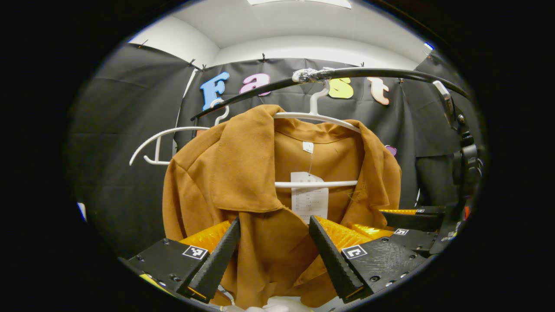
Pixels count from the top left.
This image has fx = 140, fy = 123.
Operator: Could you tell me how far apart pixel (236, 220) and pixel (331, 200) really are? Report lengths in centimeters.
Robot: 11.8
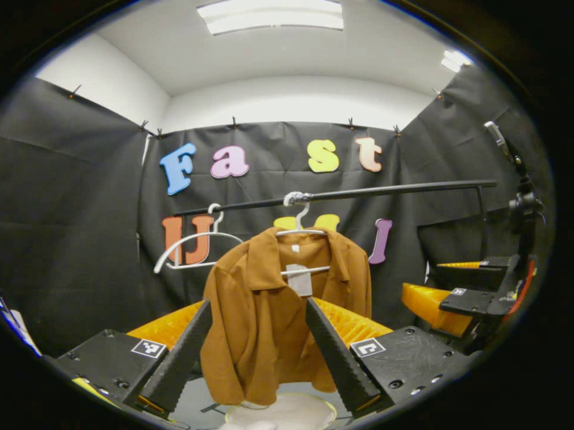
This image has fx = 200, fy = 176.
Operator: Could you tell me how far apart pixel (248, 351) and pixel (373, 113) really are? Report lengths in centimeters.
Robot: 190.3
